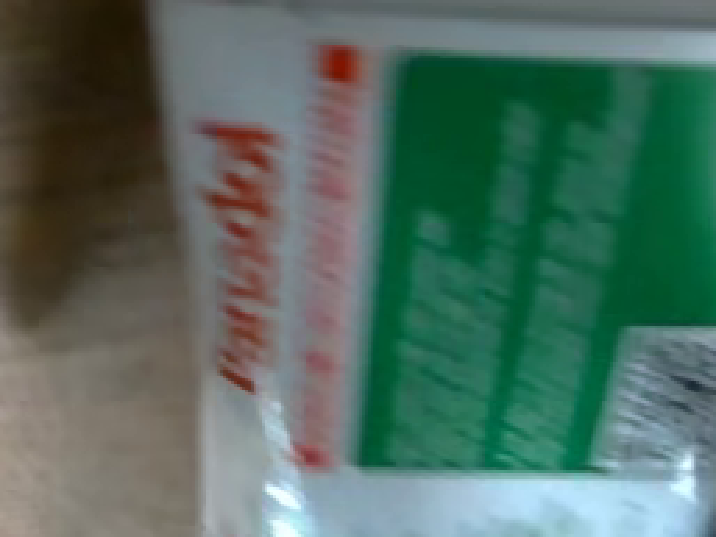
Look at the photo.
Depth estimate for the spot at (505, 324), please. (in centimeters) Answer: 6.2
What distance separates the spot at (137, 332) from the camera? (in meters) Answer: 0.104
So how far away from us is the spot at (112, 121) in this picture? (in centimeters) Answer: 8.7
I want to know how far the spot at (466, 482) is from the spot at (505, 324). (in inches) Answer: 0.6
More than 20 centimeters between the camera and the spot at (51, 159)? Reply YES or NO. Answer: NO
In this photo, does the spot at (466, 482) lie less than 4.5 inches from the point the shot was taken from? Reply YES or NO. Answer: YES
